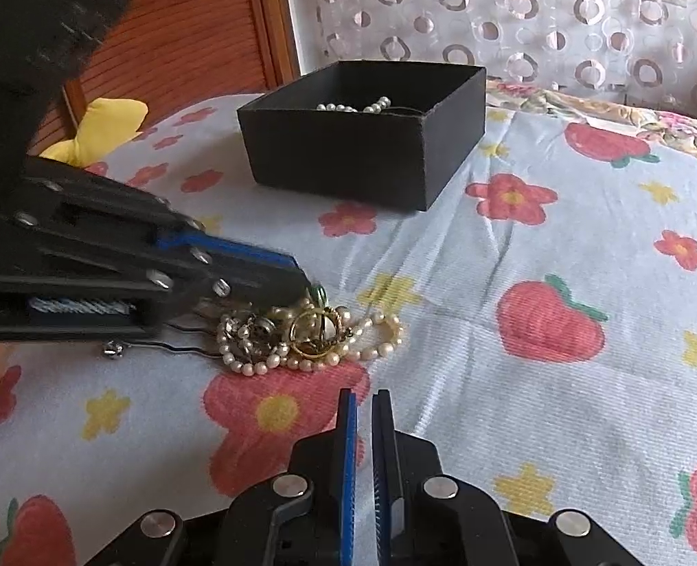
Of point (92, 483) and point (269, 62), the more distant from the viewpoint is point (269, 62).
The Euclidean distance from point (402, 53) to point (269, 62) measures ninety-six centimetres.
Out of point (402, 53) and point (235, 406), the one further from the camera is point (402, 53).
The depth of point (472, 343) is sixteen centimetres.
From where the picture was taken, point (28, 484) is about thirteen centimetres away.
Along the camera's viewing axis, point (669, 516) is nine centimetres out.
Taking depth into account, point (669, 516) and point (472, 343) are ten centimetres apart.
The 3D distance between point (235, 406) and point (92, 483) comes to seven centimetres.
